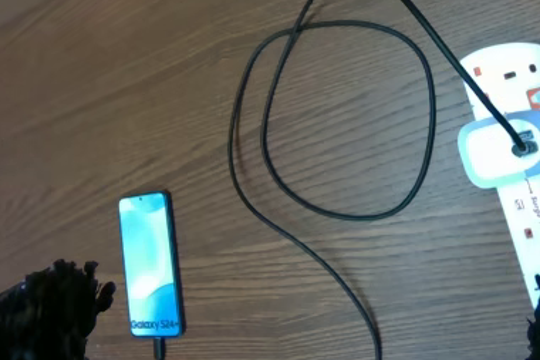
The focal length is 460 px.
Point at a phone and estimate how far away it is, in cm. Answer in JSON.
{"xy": [145, 209], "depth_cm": 52.9}
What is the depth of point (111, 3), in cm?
58.8
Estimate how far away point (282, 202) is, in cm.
46.8
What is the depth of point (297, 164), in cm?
46.4
